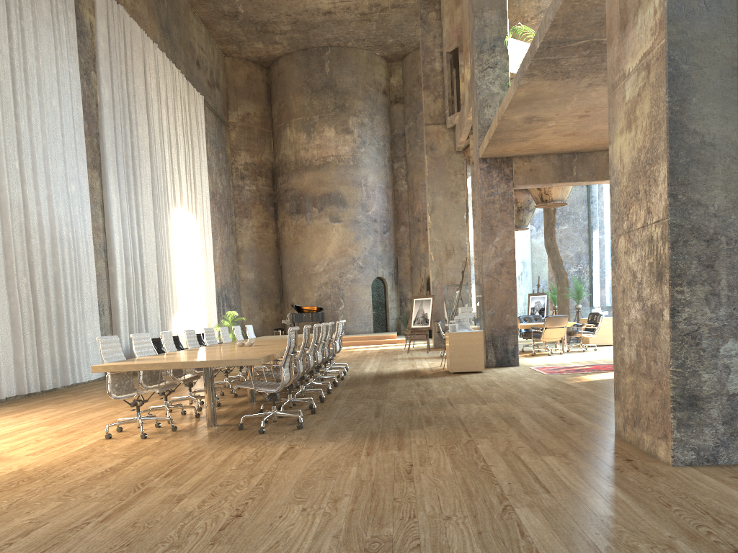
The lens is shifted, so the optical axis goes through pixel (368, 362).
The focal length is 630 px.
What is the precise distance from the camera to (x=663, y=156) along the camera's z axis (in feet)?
13.5

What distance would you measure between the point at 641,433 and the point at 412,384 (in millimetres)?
5174

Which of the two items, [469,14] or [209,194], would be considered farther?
[209,194]

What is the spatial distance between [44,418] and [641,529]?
735 centimetres

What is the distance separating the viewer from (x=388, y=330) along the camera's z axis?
2638 cm

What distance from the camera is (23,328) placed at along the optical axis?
34.4ft

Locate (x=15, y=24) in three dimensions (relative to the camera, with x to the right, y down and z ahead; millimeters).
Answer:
(-5955, -5686, 10669)

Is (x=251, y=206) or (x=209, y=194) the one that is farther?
(x=251, y=206)

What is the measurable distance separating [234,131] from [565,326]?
56.2 feet

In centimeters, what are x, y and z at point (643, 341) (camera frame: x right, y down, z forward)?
(199, -15, 459)

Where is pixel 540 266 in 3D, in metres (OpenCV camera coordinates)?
(7.26, -4.06, 26.77)

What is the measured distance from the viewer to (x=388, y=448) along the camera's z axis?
205 inches

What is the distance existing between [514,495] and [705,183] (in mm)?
2346

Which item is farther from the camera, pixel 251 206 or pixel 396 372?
pixel 251 206

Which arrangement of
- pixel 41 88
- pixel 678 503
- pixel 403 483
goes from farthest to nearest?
pixel 41 88 → pixel 403 483 → pixel 678 503

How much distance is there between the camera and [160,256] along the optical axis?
16.6 m

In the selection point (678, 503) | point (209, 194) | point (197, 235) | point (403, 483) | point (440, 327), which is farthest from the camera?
point (209, 194)

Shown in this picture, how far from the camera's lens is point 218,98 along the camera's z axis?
23748 millimetres

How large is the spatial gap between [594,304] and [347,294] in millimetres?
10934

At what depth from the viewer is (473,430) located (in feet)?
19.0

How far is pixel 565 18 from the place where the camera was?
609 cm

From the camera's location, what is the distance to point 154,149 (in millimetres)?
16599

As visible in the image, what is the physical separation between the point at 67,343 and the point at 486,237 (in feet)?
26.6
